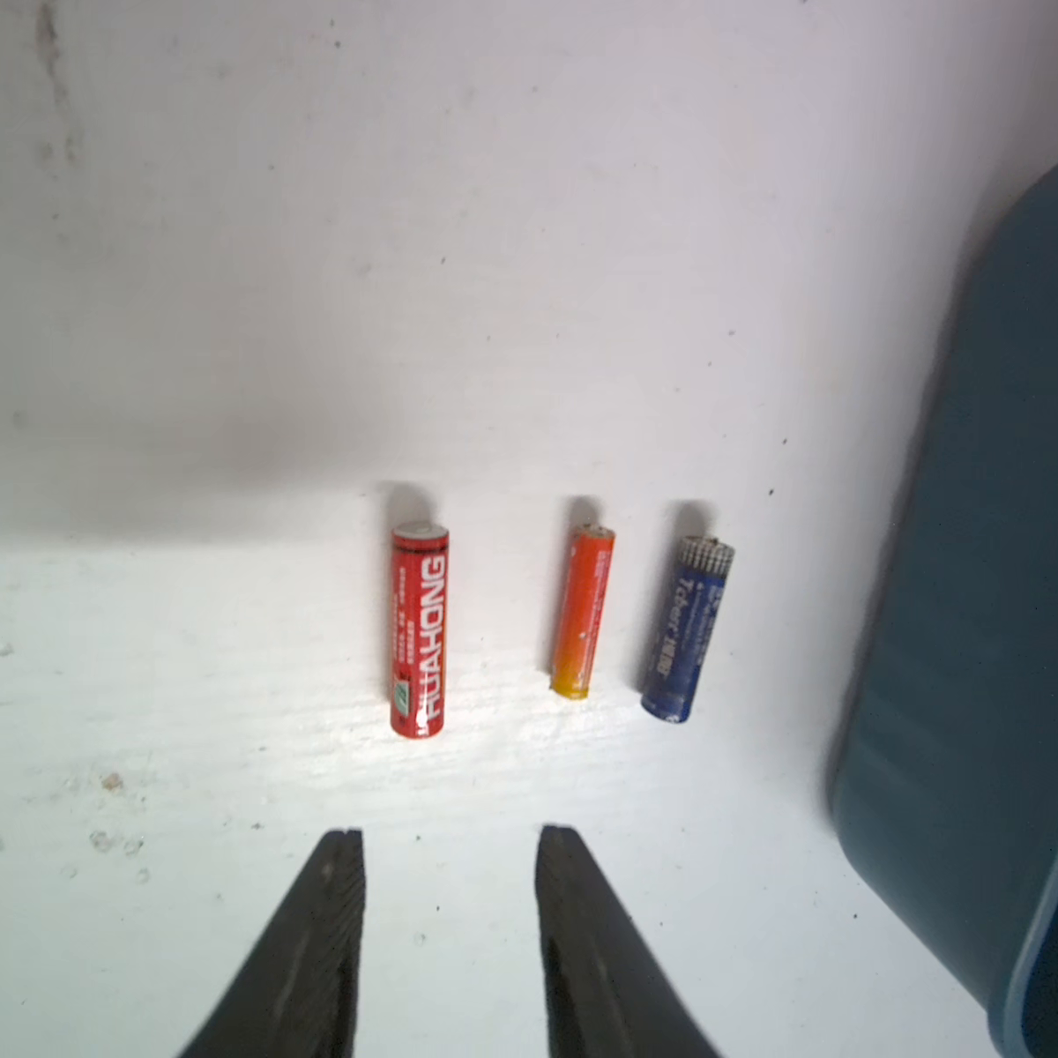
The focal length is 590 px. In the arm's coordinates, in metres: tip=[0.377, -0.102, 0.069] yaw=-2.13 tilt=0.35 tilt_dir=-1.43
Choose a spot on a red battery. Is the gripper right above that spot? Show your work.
Red battery: at (418, 630)
Spot straight below the gripper: (400, 690)
Gap right in the image ≈ 0.003 m
Gap up in the image ≈ 0.015 m
Image right, in the arm's axes = (cos(yaw), sin(yaw)) = (cos(-2.13), sin(-2.13)) = (-0.531, -0.848)
Image up, in the arm's axes = (-sin(yaw), cos(yaw)) = (0.848, -0.531)
Move = gap right × image right + gap up × image up = 0.003 × (-0.531, -0.848) + 0.015 × (0.848, -0.531) = (0.011, -0.011) m
New position = tip + move = (0.377, -0.102) + (0.011, -0.011) = (0.388, -0.113) m
Distance to move = √(0.011² + (-0.011)²) = 0.016 m
Lined up (within 0.02 m)? 0.016 < 0.02, so yes
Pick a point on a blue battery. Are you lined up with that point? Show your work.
Blue battery: at (688, 627)
Spot straight below the gripper: (400, 690)
Gap right in the image ≈ 0.076 m
Gap up in the image ≈ 0.009 m
Image right, in the arm's axes = (cos(yaw), sin(yaw)) = (cos(-2.13), sin(-2.13)) = (-0.531, -0.848)
Image up, in the arm's axes = (-sin(yaw), cos(yaw)) = (0.848, -0.531)
Move = gap right × image right + gap up × image up = 0.076 × (-0.531, -0.848) + 0.009 × (0.848, -0.531) = (-0.033, -0.069) m
New position = tip + move = (0.377, -0.102) + (-0.033, -0.069) = (0.344, -0.171) m
Distance to move = √((-0.033)² + (-0.069)²) = 0.076 m
Lined up (within 0.02 m)? 0.076 ≥ 0.02, so no
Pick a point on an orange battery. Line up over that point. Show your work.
Orange battery: at (581, 612)
Spot straight below the gripper: (400, 690)
Gap right in the image ≈ 0.046 m
Gap up in the image ≈ 0.016 m
Image right, in the arm's axes = (cos(yaw), sin(yaw)) = (cos(-2.13), sin(-2.13)) = (-0.531, -0.848)
Image up, in the arm's axes = (-sin(yaw), cos(yaw)) = (0.848, -0.531)
Move = gap right × image right + gap up × image up = 0.046 × (-0.531, -0.848) + 0.016 × (0.848, -0.531) = (-0.011, -0.048) m
New position = tip + move = (0.377, -0.102) + (-0.011, -0.048) = (0.366, -0.150) m
Distance to move = √((-0.011)² + (-0.048)²) = 0.049 m
Lined up before the move (within 0.02 m)? 0.049 ≥ 0.02, so no
